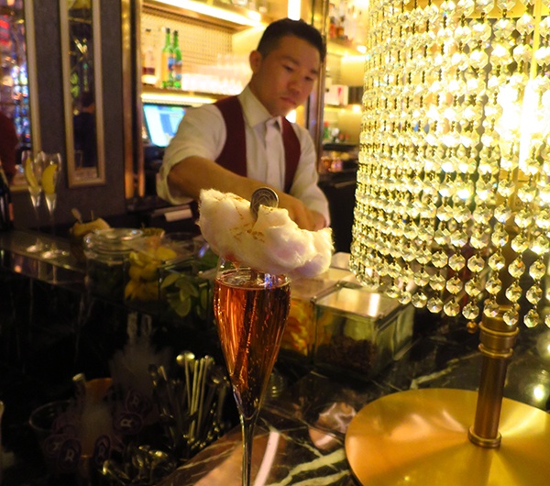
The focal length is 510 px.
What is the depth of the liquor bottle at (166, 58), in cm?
267.2
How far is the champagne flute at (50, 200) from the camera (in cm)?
177.2
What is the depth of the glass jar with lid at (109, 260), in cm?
114.0
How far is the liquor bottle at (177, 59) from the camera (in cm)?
270.3
